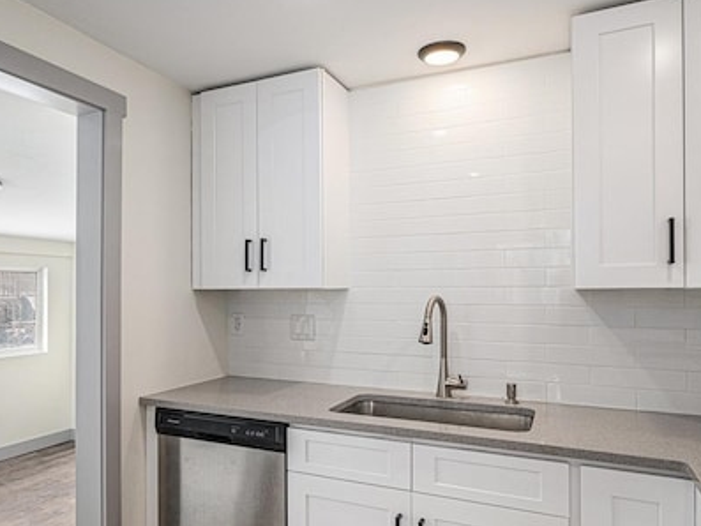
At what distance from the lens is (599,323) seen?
2338 millimetres

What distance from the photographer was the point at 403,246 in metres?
2.66

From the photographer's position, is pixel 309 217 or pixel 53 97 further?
pixel 309 217

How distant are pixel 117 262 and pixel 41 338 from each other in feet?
14.2

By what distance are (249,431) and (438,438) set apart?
747 millimetres

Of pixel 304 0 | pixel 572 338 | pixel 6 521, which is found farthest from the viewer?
pixel 6 521

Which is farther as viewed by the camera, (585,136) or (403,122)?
(403,122)

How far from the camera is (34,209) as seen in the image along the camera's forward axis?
4201mm

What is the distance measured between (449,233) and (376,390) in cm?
80

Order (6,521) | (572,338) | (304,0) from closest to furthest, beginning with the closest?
(304,0)
(572,338)
(6,521)

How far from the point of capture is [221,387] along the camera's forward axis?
261cm

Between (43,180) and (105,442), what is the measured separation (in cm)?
208

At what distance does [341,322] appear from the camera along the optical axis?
2767 mm

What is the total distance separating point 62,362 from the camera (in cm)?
584

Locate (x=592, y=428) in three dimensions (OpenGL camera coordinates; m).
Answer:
(0.81, -0.56, -1.94)

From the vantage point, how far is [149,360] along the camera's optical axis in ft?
7.88

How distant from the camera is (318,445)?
2047 millimetres

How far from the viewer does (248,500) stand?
2147 millimetres

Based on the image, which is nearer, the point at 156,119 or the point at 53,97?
the point at 53,97

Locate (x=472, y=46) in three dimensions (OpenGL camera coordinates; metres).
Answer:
(0.48, 0.87, -2.35)

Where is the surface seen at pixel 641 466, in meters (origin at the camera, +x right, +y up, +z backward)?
(0.81, -0.58, -1.62)

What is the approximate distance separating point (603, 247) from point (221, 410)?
5.03 ft

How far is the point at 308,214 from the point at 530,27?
3.68ft
